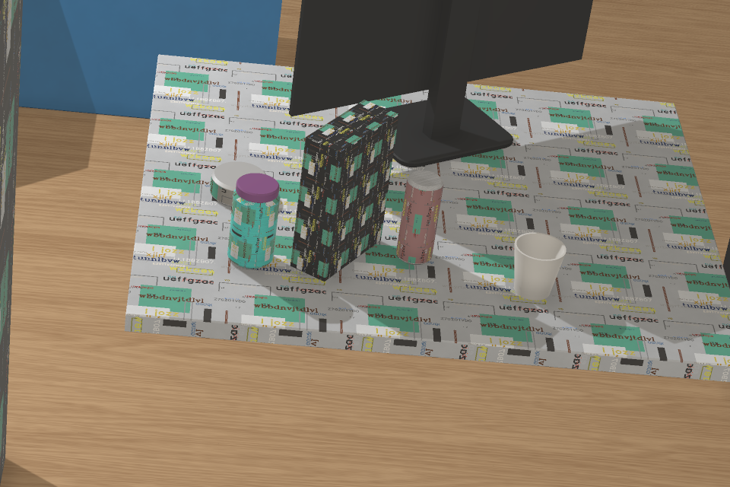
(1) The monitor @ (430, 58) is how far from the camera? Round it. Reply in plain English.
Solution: 11 ft.
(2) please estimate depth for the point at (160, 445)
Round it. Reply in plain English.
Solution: 14 ft or so.
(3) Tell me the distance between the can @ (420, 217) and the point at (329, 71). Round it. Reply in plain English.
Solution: Roughly 1 ft.
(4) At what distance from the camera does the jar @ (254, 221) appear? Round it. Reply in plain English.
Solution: The camera is 10 ft from the jar @ (254, 221).
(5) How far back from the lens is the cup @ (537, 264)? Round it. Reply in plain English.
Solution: Maybe 10 ft.
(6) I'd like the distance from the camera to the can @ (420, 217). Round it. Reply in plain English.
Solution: The can @ (420, 217) sits about 10 ft away.
